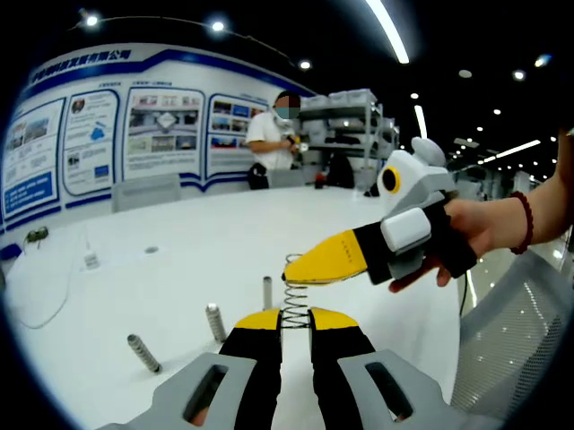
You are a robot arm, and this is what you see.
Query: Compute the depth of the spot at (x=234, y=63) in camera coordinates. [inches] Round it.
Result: 73 in
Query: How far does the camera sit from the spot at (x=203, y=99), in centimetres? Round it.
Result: 178 cm
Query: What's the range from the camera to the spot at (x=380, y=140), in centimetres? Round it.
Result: 281 cm
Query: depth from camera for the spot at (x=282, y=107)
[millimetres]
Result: 1387 mm
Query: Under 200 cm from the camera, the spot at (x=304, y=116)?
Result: Nope
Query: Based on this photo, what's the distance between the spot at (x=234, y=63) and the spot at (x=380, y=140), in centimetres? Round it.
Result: 262 cm
